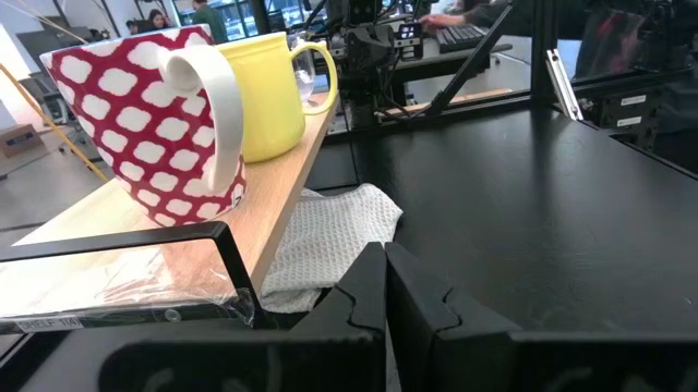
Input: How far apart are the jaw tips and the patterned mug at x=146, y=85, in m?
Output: 0.141
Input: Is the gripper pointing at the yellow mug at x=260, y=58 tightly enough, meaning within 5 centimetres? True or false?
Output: False.
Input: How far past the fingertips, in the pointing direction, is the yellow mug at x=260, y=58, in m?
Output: 0.170
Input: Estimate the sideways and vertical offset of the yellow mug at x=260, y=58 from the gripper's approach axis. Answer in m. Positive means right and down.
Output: [-0.076, -0.064]
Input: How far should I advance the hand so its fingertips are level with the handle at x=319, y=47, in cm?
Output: 22.2
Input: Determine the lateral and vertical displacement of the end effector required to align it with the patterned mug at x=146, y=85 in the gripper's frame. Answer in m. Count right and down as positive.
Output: [-0.107, -0.050]
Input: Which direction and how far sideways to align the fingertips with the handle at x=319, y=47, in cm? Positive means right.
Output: -3.8
